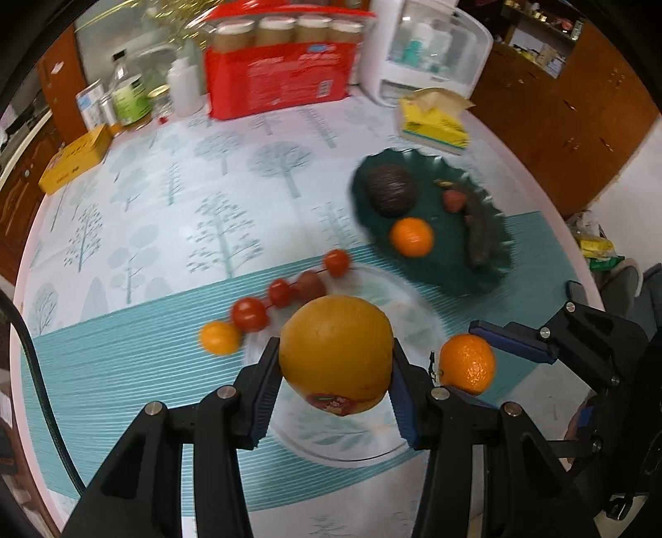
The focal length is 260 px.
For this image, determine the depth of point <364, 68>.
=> About 0.40 meters
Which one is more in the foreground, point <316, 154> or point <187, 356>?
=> Point <187, 356>
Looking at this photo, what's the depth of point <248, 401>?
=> About 0.07 meters
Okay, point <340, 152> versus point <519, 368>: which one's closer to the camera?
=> Point <519, 368>
